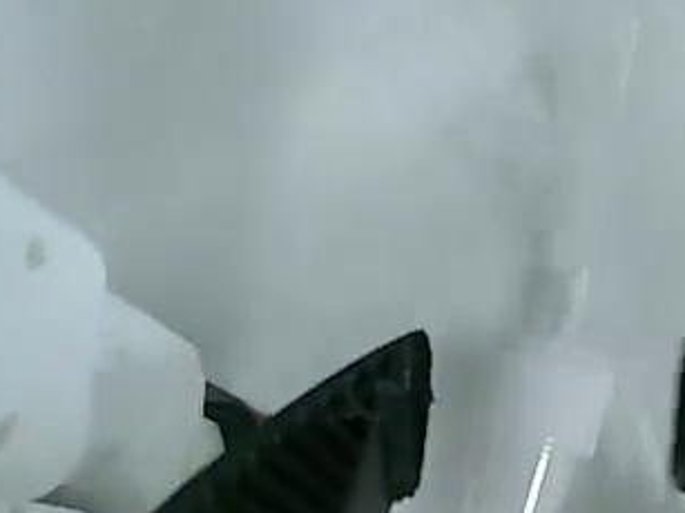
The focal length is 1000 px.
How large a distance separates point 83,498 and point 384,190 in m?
0.104

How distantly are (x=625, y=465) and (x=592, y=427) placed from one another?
1.0 cm

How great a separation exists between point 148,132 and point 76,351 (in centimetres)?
13.6

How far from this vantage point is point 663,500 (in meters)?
0.195

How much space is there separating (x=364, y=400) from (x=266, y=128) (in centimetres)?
14.2

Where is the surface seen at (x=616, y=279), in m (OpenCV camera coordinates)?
(0.060, 0.005, 0.217)

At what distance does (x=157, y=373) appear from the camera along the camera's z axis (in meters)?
0.172

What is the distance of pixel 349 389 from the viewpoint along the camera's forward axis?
0.127 metres

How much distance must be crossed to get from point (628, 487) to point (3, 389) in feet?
0.414

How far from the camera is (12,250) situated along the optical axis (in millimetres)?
123

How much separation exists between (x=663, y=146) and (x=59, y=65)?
158mm

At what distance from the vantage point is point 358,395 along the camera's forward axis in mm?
126

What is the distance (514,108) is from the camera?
242mm

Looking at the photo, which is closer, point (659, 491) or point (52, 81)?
point (659, 491)

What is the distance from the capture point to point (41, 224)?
0.129 meters

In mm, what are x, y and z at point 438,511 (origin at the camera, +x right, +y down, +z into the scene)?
(20, 53, 207)

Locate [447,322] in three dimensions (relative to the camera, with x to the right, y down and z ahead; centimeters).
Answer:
(2.3, 1.5, 22.3)

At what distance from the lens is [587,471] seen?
202 millimetres

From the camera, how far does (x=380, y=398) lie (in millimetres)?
126

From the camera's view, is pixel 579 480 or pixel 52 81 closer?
pixel 579 480
